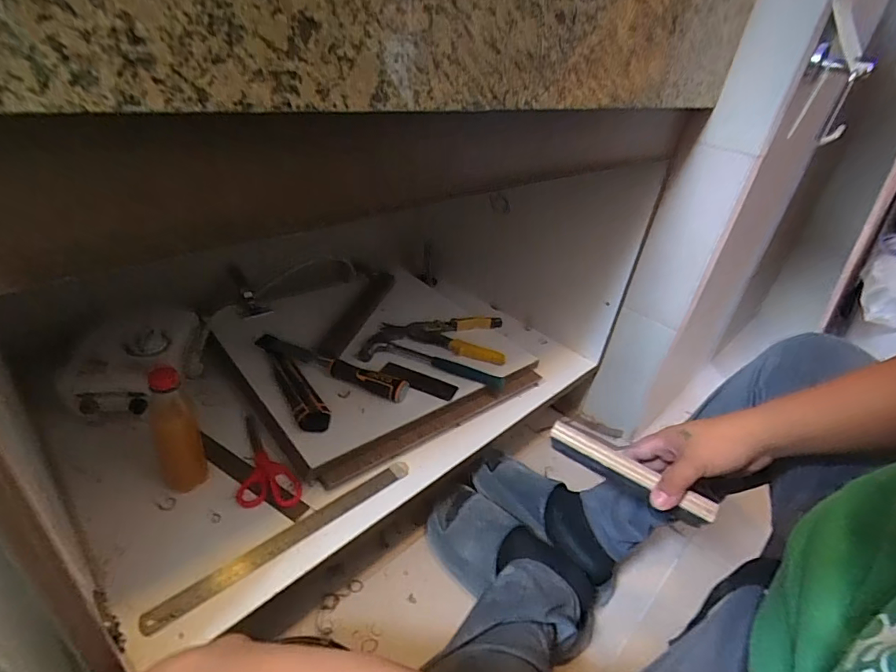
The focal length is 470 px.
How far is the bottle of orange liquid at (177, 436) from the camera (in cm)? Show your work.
Opposite edges: (160, 365), (189, 491)
Actual size ≈ 16.1 cm
Size in pixels = √((189 - 160)² + (491 - 365)²) = 129 px
Depth = focal length · actual size / size in pixels = 470 · 16.1 / 129 = 58.7 cm
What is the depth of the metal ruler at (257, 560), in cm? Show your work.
Opposite edges: (138, 630), (407, 466)
Actual size ≈ 39.2 cm
Size in pixels = √((407 - 138)² + (630 - 466)²) = 315 px
Depth = focal length · actual size / size in pixels = 470 · 39.2 / 315 = 58.5 cm
